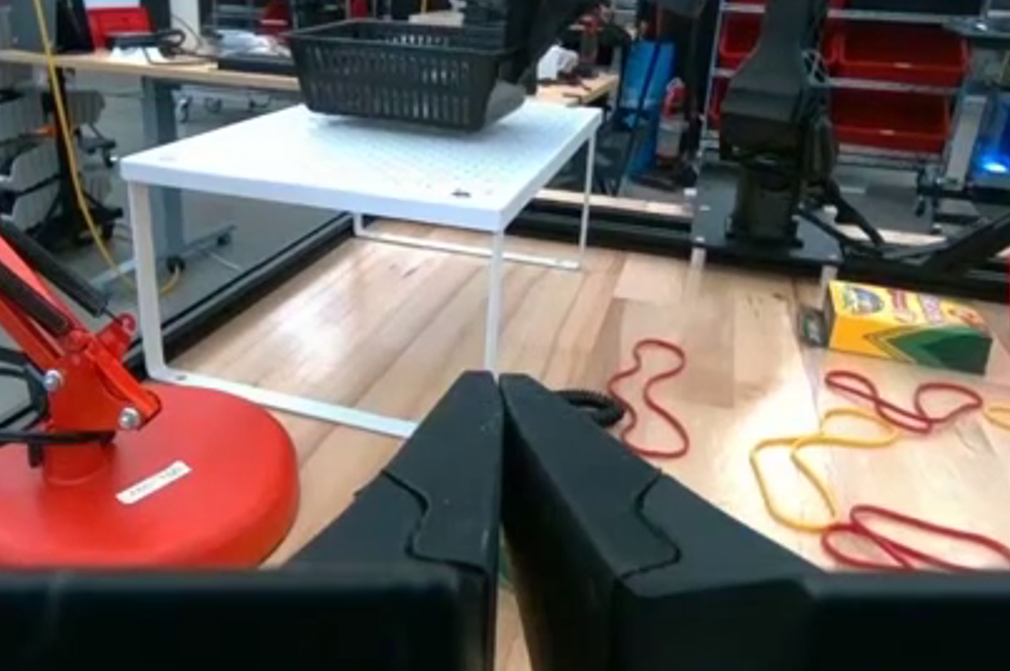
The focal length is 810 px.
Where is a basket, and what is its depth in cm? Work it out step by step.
Pixel: (404, 71)
Opposite edges: (297, 67), (497, 80)
Apparent span = sqrt((497 - 297)^2 + (80 - 67)^2) = 200 px
Physical span: about 12.5 cm
Depth = focal length * physical span / apparent span = 810 * 12.5 / 200 = 50.6 cm
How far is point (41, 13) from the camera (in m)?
2.27
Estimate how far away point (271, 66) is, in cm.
213.5
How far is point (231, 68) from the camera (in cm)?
216.4
